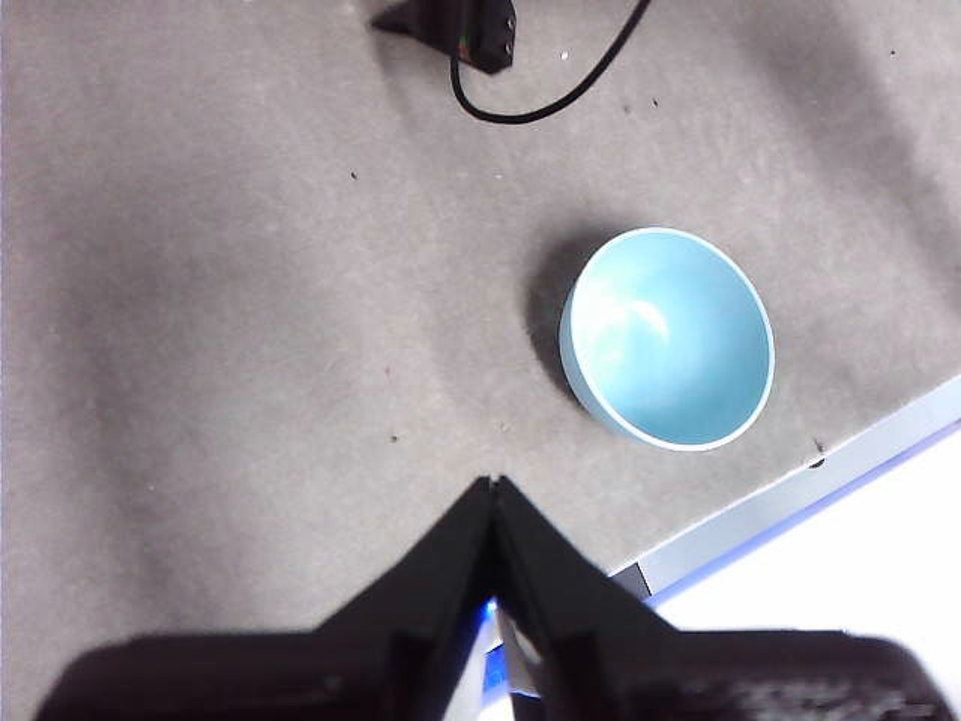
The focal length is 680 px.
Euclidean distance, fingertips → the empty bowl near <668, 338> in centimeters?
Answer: 30.5 cm
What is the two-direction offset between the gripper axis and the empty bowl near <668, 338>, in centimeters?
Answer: 10.4 cm right, 5.8 cm down
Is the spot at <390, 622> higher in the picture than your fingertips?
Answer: no
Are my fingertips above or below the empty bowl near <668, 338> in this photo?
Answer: below
